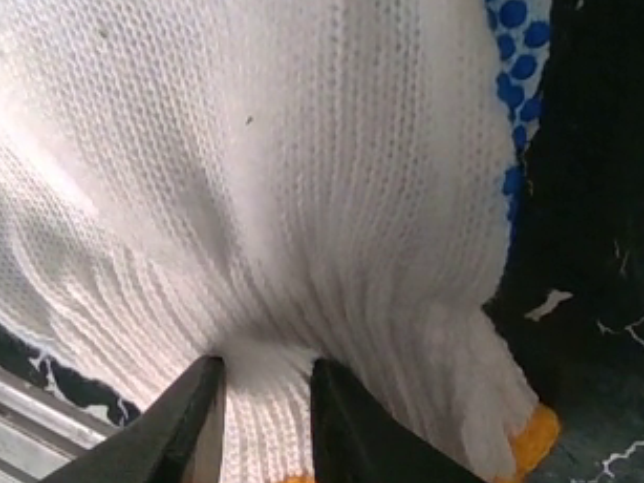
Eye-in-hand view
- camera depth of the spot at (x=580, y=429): 138 millimeters
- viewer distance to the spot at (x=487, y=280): 120 millimeters
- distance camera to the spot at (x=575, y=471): 144 millimeters
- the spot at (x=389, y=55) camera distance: 101 millimeters
